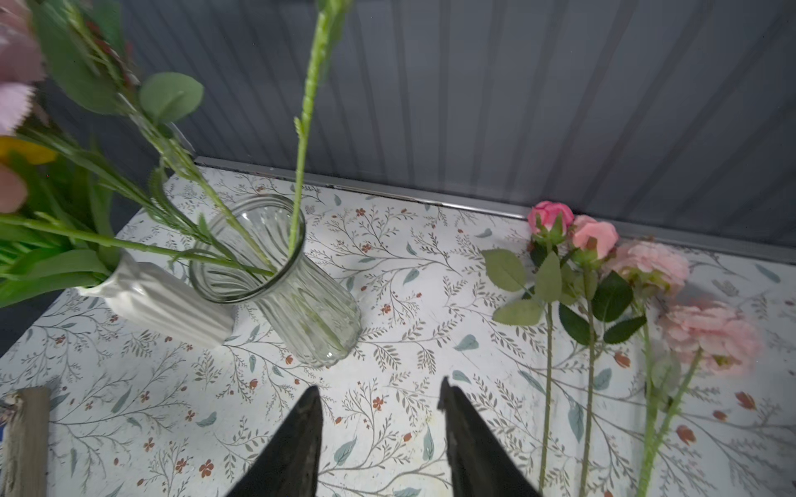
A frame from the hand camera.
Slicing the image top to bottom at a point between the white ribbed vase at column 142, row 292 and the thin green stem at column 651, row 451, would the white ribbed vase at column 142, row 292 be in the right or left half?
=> left
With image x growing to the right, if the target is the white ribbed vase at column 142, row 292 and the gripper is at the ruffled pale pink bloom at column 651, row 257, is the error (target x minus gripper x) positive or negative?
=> negative
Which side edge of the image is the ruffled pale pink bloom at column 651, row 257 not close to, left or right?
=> left
